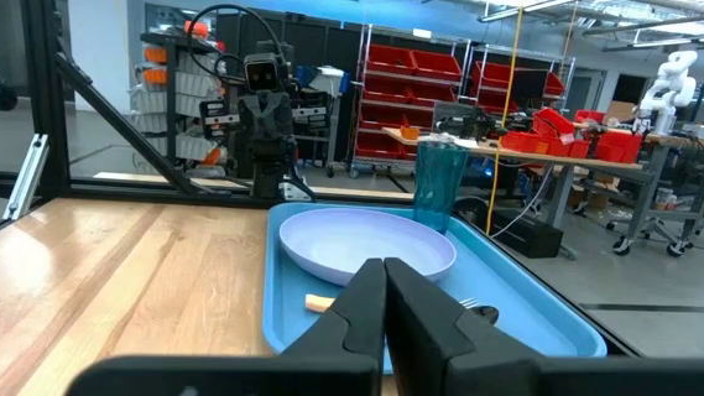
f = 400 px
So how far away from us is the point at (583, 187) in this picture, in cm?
374 cm
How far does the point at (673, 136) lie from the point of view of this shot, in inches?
107 in
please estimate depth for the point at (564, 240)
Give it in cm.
317 cm
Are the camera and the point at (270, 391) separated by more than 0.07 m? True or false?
false
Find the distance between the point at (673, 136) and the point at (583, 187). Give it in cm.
108 cm
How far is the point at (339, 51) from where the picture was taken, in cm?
386 cm
